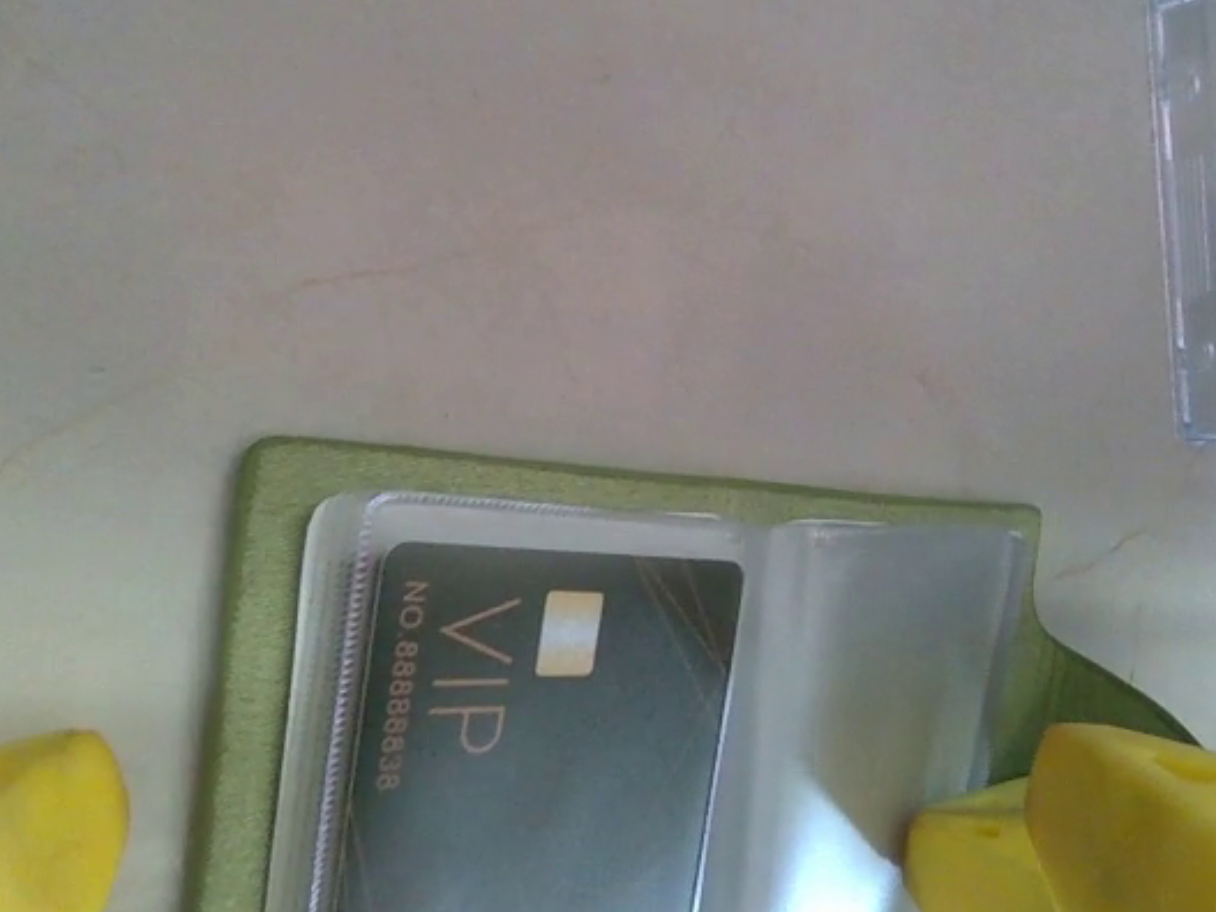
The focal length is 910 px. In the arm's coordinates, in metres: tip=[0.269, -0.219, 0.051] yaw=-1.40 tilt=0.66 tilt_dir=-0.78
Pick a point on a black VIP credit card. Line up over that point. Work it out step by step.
Black VIP credit card: at (534, 806)
Going straight down, the gripper lands at: (465, 699)
Error right in the image ≈ 0.010 m
Error up in the image ≈ -0.018 m
Image right, in the arm's axes = (cos(yaw), sin(yaw)) = (cos(-1.40), sin(-1.40)) = (0.170, -0.985)
Image up, in the arm's axes = (-sin(yaw), cos(yaw)) = (0.985, 0.170)
Move = error right × image right + error up × image up = 0.010 × (0.170, -0.985) + (-0.018) × (0.985, 0.170) = (-0.016, -0.013) m
Target = tip + move = (0.269, -0.219) + (-0.016, -0.013) = (0.253, -0.232) m
Distance to move = √((-0.016)² + (-0.013)²) = 0.021 m
Lined up before moving (within 0.02 m)? 0.021 ≥ 0.02, so no
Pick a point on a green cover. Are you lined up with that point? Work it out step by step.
Green cover: at (257, 668)
Going straight down, the gripper lands at: (465, 699)
Error right in the image ≈ -0.023 m
Error up in the image ≈ 0.005 m
Image right, in the arm's axes = (cos(yaw), sin(yaw)) = (cos(-1.40), sin(-1.40)) = (0.170, -0.985)
Image up, in the arm's axes = (-sin(yaw), cos(yaw)) = (0.985, 0.170)
Move = error right × image right + error up × image up = -0.023 × (0.170, -0.985) + 0.005 × (0.985, 0.170) = (0.001, 0.024) m
Target = tip + move = (0.269, -0.219) + (0.001, 0.024) = (0.270, -0.195) m
Distance to move = √(0.001² + 0.024²) = 0.024 m
Lined up (within 0.02 m)? 0.024 ≥ 0.02, so no
